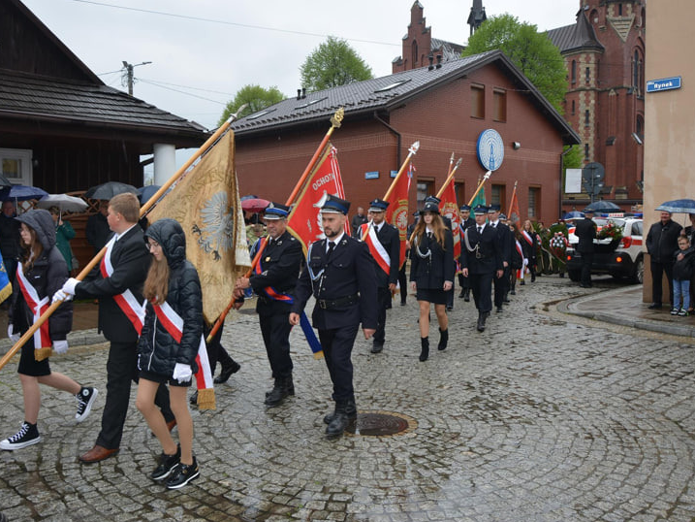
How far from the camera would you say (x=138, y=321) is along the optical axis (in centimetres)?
466

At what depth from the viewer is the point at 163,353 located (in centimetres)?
423

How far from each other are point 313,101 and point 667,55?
2085 centimetres

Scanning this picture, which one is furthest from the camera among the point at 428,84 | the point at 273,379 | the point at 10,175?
the point at 428,84

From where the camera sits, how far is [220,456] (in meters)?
4.90

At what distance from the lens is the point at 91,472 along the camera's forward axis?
4557mm

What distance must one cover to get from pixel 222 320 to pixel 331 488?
2.05 meters

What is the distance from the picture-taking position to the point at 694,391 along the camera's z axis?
6.77 meters

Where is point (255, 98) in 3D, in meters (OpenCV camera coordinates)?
(-8.54, -15.05, 58.93)

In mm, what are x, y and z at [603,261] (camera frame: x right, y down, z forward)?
(6948, 11, 17491)

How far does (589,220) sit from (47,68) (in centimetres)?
1346

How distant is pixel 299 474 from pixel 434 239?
466cm

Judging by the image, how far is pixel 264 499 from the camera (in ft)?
13.6

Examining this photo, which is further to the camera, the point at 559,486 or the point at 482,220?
the point at 482,220

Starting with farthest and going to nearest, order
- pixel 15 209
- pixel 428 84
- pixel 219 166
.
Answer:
pixel 428 84 > pixel 15 209 > pixel 219 166

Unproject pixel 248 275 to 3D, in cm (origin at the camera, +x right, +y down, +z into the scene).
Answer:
(-101, 14, 650)

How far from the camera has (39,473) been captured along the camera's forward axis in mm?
4507

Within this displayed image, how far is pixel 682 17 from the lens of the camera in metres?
12.3

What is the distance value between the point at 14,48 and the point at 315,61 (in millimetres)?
43701

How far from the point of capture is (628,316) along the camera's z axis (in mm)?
11393

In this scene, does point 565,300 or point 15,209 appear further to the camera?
point 565,300

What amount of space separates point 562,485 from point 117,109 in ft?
40.1

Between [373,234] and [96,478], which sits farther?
[373,234]
